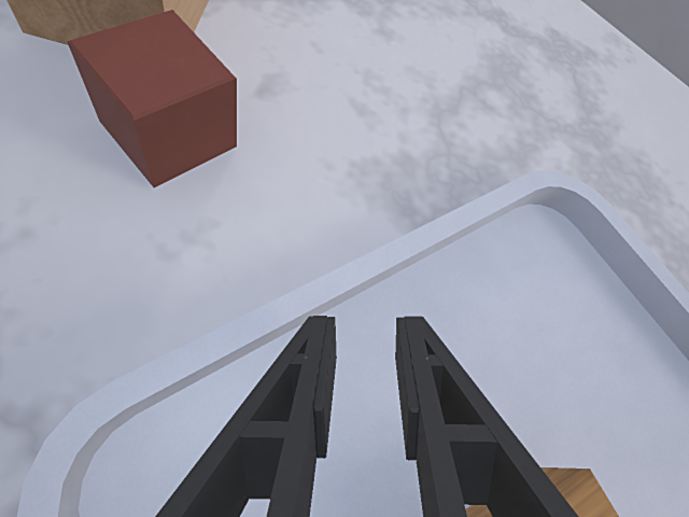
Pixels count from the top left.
The distance from the camera to the tray near [498, 305] is 152 mm.
The tray near [498, 305] lies at a distance from the block near [159, 94] of about 131 mm.
Comparing the spot at [191, 150] and the block near [159, 94], the more distant object is the spot at [191, 150].
As far as I can tell, the spot at [56, 13] is 149 mm from the camera.
